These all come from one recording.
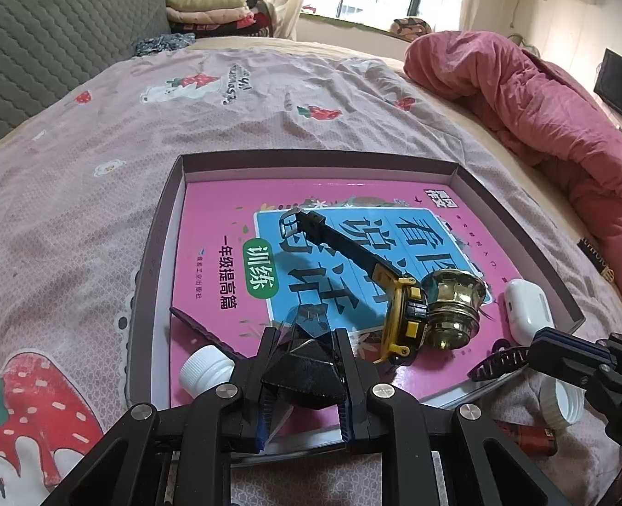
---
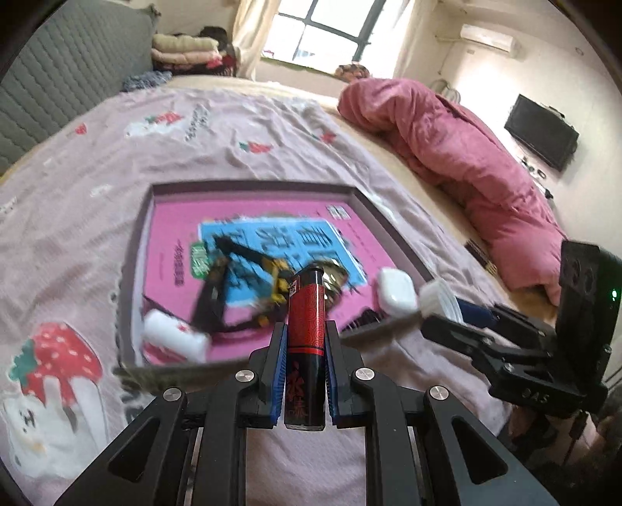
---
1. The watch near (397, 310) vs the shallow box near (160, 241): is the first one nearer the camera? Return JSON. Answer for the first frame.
{"estimate": true}
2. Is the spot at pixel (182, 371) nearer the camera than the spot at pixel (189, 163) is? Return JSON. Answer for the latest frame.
{"estimate": true}
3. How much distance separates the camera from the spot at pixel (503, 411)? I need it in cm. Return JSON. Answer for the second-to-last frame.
{"estimate_cm": 13.3}
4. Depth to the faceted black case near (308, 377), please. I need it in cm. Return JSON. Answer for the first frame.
{"estimate_cm": 8.2}
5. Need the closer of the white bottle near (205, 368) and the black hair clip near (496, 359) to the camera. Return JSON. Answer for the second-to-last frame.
{"estimate": "white bottle"}
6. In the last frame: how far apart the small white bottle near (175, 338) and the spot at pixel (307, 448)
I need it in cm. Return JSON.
{"estimate_cm": 12.1}
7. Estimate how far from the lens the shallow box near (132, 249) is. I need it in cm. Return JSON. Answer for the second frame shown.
{"estimate_cm": 17.3}
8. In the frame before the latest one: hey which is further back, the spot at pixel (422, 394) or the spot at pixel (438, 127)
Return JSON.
{"estimate": "spot at pixel (438, 127)"}
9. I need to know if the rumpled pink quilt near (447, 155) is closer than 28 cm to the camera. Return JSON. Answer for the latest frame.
{"estimate": false}
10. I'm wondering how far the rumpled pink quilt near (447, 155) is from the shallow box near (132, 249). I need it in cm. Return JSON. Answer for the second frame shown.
{"estimate_cm": 74.1}
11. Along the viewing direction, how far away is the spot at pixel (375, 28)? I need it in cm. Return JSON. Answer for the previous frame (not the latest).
{"estimate_cm": 211.3}
